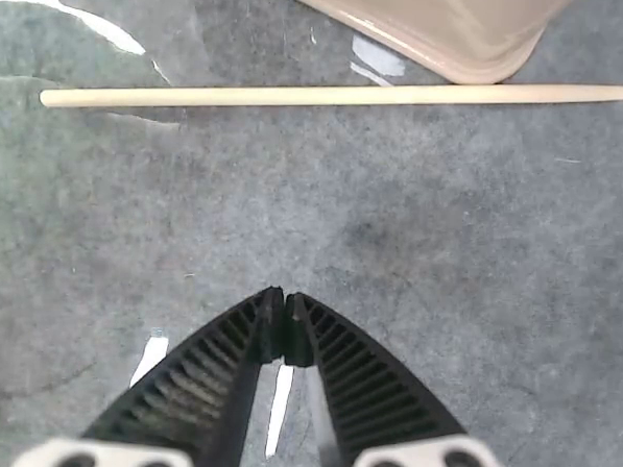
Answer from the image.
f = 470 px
Query: Tell me how far into the scene the grey mat at pixel (x=480, y=249) sits, measured from the camera.
Result: 16 cm
Query: What distance is pixel (x=278, y=173) from the camera at?
Result: 16 cm
Query: Give the depth of pixel (x=548, y=194) relative to the camera.
Result: 16 cm
Query: i need the depth for pixel (x=481, y=99)
Result: 15 cm
